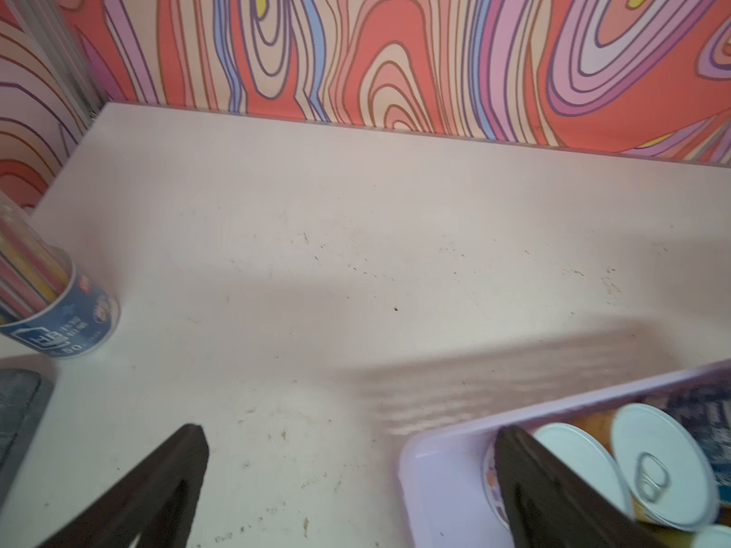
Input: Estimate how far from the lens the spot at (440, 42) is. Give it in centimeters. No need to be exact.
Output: Close to 43 cm.
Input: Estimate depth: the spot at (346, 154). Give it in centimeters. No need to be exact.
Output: Approximately 45 cm.
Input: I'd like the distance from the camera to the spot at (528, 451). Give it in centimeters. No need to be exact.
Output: 9 cm, roughly.
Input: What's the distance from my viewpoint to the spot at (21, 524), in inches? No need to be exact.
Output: Its depth is about 8 in.
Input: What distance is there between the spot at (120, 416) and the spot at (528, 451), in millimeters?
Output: 304 mm or so.
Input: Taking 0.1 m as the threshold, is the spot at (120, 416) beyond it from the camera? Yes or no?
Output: yes
